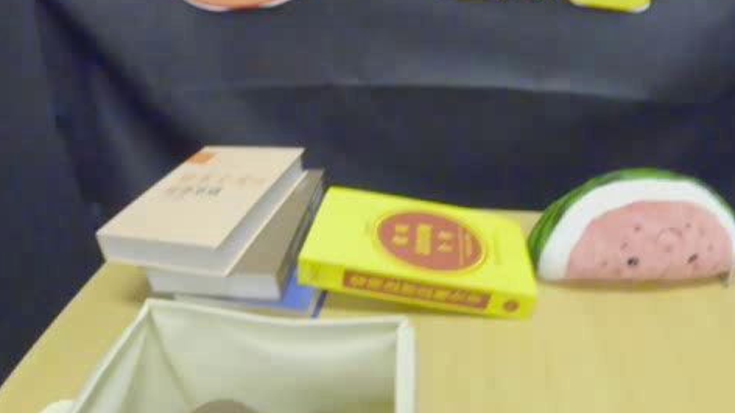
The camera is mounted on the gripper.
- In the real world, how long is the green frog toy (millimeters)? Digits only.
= Can't see any green frog toy.
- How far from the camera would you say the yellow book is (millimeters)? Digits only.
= 559
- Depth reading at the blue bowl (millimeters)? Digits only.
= No blue bowl in view.
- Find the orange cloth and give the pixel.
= No orange cloth in view.
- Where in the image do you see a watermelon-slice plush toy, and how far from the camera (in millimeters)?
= column 640, row 229, 550 mm
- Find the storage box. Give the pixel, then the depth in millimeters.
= column 248, row 343, 313 mm
